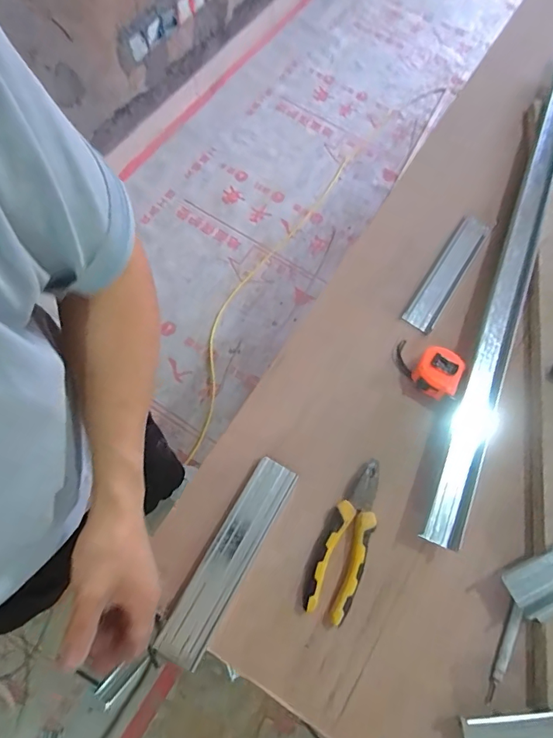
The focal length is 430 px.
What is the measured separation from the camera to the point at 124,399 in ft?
1.21

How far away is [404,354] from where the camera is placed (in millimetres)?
626

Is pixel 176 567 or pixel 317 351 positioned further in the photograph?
pixel 317 351

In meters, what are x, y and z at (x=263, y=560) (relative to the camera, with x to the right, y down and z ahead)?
(-0.016, 0.233, 0.523)

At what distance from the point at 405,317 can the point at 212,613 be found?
0.48 meters

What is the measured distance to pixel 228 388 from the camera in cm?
132.8

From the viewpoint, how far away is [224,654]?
489mm

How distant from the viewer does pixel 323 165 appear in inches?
66.90

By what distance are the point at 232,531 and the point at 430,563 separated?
24.7 centimetres

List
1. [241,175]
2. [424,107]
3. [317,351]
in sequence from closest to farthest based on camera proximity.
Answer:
1. [317,351]
2. [241,175]
3. [424,107]

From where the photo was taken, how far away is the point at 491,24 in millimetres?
2084

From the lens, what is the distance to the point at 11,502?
0.946ft

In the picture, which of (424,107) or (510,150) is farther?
(424,107)

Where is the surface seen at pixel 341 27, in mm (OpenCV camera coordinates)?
(289, -1530, 1927)

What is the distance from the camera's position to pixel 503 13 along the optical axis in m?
2.06

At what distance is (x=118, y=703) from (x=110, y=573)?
980 mm

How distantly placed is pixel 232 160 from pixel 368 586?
161.2 cm

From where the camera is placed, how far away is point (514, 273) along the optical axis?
2.238 feet

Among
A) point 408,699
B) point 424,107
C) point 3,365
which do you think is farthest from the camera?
point 424,107

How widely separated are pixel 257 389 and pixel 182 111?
1.47m

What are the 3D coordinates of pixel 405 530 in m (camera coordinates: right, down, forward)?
(0.162, 0.201, 0.537)

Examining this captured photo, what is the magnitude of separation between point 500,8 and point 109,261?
2.71 m

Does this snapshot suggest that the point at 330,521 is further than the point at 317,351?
No
